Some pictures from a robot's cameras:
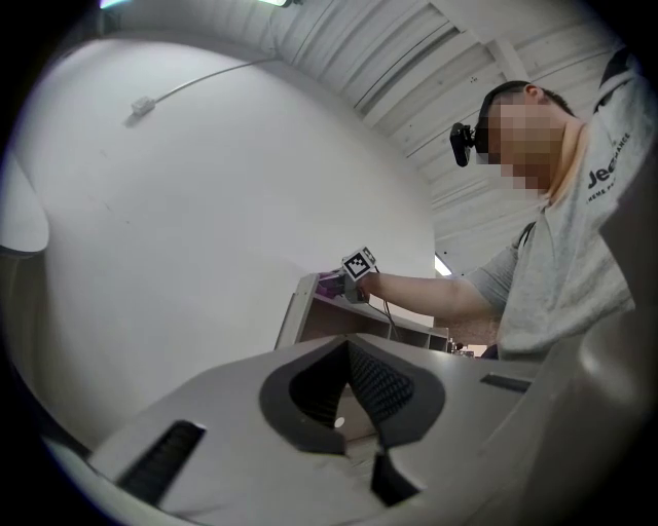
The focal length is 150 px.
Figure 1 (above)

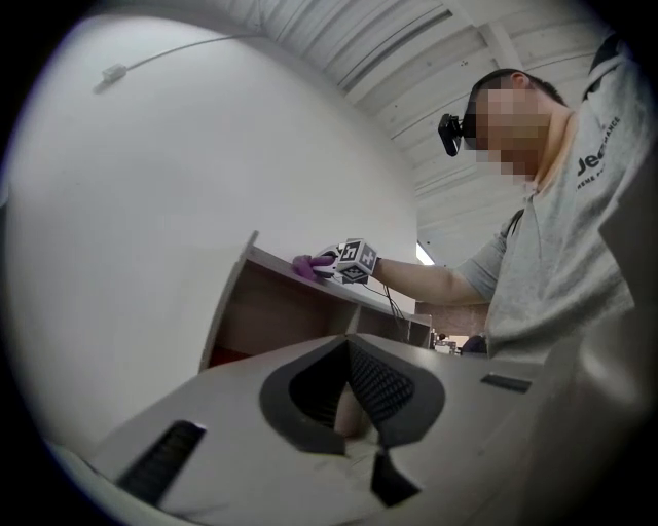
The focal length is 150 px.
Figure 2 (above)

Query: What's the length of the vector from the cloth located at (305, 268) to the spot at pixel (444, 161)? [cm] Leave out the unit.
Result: 180.2
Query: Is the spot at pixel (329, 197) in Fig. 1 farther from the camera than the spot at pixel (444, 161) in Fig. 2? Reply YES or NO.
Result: NO
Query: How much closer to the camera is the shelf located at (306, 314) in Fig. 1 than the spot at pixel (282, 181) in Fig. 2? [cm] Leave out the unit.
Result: 13.7
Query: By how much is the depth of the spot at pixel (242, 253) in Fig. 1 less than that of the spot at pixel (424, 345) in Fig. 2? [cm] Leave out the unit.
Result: 23.6
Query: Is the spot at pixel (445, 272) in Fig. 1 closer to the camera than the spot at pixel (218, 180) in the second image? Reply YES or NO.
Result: NO
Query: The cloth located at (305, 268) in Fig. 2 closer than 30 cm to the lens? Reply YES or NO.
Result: NO
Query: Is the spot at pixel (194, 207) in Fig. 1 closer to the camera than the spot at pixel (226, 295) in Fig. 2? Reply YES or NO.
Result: NO
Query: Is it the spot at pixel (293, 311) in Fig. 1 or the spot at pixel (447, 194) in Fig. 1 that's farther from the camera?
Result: spot at pixel (447, 194) in Fig. 1
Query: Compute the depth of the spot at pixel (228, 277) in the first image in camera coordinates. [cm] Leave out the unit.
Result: 40.3
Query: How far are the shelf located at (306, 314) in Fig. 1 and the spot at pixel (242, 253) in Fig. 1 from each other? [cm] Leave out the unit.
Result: 27.5
